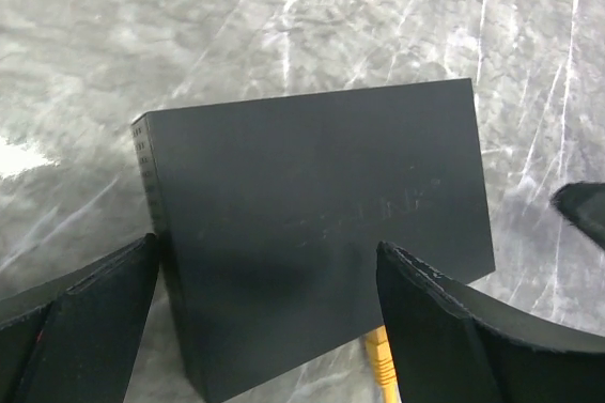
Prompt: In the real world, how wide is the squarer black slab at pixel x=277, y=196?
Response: approximately 0.098 m

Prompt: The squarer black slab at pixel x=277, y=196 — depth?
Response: approximately 0.149 m

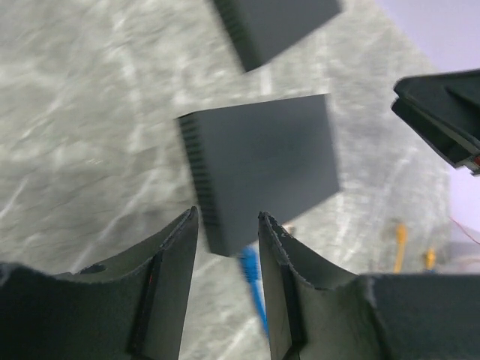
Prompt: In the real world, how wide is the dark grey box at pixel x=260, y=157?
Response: approximately 0.093 m

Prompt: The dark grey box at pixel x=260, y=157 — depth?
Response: approximately 0.223 m

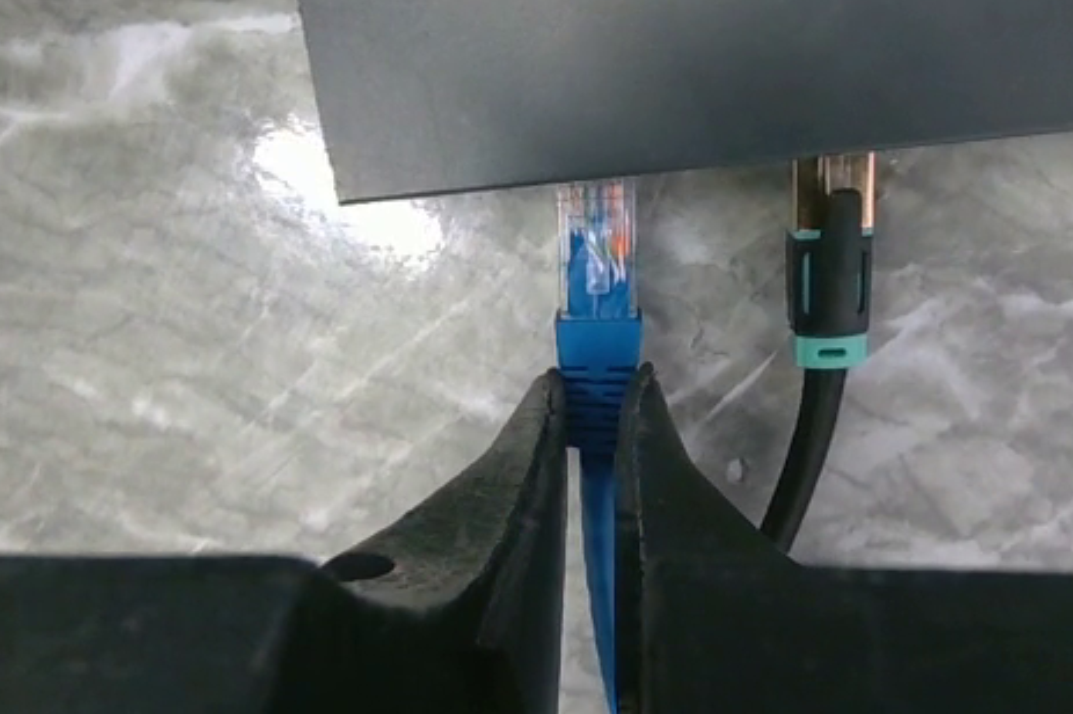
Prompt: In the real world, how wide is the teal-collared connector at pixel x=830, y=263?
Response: approximately 0.013 m

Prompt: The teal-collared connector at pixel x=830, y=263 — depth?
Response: approximately 0.138 m

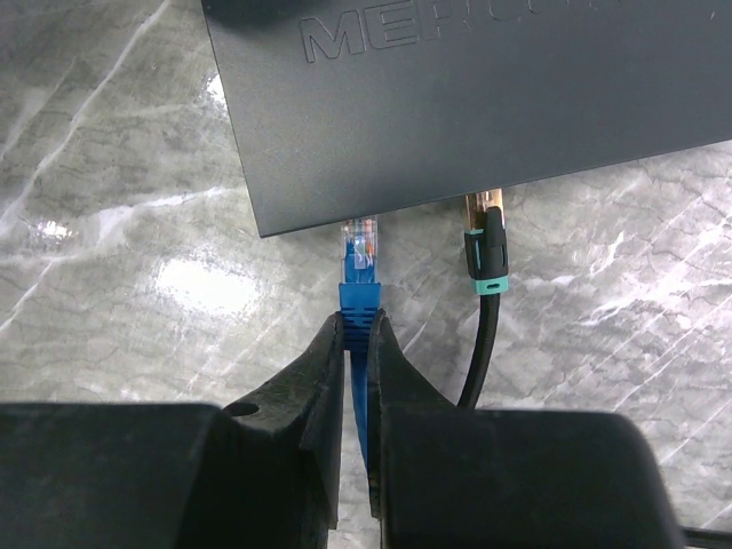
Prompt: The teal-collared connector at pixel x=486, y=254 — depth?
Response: approximately 0.143 m

